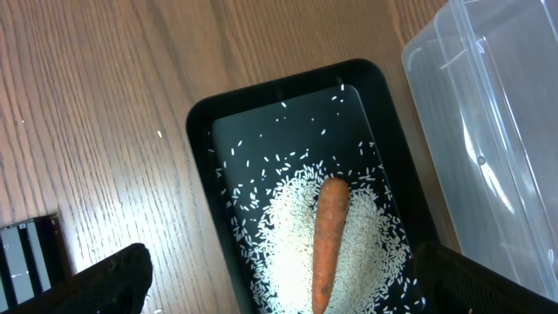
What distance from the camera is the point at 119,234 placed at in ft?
0.85

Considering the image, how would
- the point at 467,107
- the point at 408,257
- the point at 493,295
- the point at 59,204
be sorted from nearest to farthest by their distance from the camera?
the point at 493,295, the point at 467,107, the point at 59,204, the point at 408,257

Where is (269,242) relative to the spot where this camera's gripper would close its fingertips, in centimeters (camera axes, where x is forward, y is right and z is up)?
(17.8, -1.0, -4.7)

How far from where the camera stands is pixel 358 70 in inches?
10.85

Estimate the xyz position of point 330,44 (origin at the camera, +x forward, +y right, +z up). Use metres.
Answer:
(0.301, 0.053, 0.120)

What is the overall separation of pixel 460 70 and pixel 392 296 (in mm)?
221

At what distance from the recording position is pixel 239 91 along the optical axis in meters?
0.25

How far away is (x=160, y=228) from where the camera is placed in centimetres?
26.4

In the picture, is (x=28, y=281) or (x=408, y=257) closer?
(x=28, y=281)

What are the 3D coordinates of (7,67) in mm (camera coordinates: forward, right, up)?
(261, -255, 84)

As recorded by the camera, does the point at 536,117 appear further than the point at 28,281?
Yes

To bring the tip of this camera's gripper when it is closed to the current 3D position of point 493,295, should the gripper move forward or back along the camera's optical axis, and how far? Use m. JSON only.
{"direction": "back", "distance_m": 0.032}

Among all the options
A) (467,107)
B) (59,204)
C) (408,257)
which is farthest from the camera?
(408,257)

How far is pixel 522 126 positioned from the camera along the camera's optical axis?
12.05 inches

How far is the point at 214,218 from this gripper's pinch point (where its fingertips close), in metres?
0.17

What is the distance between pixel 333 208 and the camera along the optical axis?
25.8 centimetres

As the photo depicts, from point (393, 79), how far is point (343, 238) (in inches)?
6.96

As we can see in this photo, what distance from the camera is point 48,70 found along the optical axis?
0.27m

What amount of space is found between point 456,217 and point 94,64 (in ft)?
1.29

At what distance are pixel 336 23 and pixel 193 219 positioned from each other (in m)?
0.25

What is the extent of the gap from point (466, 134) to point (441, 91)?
0.05m

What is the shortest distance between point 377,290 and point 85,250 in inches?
11.01

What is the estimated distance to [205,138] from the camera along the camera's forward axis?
0.896ft

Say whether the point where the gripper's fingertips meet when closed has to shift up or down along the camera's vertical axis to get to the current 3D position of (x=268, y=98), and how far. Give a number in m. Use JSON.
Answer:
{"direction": "up", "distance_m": 0.092}

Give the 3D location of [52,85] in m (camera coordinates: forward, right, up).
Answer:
(0.264, -0.216, 0.068)

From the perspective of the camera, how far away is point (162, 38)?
0.28 meters
